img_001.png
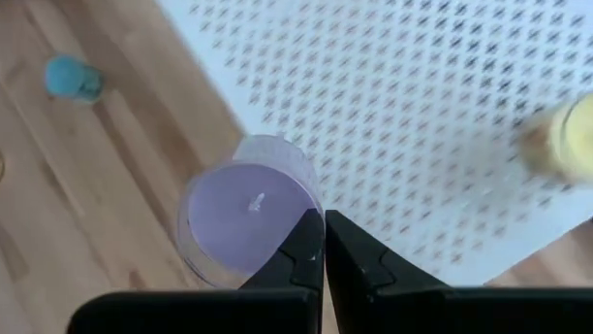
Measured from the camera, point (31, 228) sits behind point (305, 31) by 20 cm.
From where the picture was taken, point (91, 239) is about 40 cm away.
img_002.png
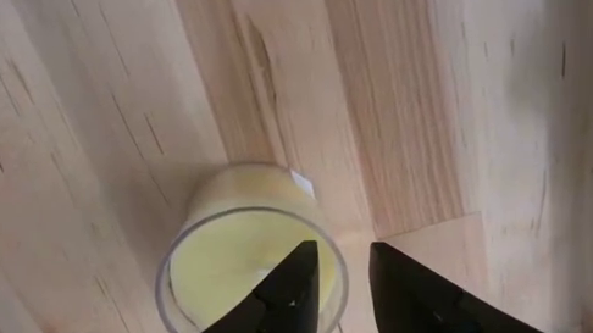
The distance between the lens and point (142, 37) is 13 cm.
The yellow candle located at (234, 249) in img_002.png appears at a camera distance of 12 cm.
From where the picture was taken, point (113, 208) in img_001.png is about 40 cm away.
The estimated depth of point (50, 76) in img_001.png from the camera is 37 cm.
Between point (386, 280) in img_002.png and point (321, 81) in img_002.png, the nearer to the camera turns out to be point (386, 280) in img_002.png.
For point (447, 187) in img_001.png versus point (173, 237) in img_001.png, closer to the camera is point (447, 187) in img_001.png.
